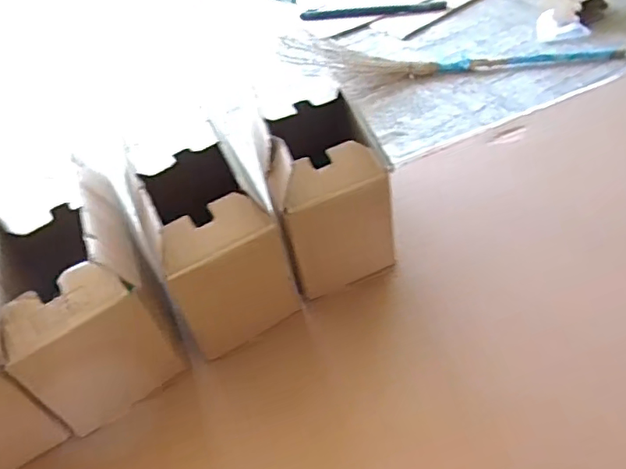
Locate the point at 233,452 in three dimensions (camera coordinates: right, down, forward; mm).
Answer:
(-95, 262, 675)

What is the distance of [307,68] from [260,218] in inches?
77.45

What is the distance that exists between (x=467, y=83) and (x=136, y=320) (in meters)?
2.098

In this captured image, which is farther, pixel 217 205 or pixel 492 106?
pixel 492 106

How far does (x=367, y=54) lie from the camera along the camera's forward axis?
252.6 cm

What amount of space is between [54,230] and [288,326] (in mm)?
294

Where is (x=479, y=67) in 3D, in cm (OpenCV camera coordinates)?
(74.2, -74.8, 245.7)

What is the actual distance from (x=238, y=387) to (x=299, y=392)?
0.076 m

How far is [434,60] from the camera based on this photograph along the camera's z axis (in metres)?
2.440

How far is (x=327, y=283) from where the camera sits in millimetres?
707

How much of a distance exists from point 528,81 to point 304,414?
2085 millimetres

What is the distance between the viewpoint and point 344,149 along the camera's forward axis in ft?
2.093

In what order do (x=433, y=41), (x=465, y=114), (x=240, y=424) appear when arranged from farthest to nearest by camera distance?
(x=433, y=41) → (x=465, y=114) → (x=240, y=424)

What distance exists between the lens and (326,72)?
7.994 feet

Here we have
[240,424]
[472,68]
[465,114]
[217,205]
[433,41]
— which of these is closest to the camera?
[217,205]

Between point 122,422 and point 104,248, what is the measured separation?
236 millimetres

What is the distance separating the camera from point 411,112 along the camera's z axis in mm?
2256

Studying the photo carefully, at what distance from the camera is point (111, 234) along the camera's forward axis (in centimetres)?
58.4

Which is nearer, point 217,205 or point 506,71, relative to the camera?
point 217,205

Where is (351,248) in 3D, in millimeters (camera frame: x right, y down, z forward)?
(48, 18, 687)

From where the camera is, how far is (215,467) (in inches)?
26.27

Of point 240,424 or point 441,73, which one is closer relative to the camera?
point 240,424

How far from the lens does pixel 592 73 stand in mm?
2273
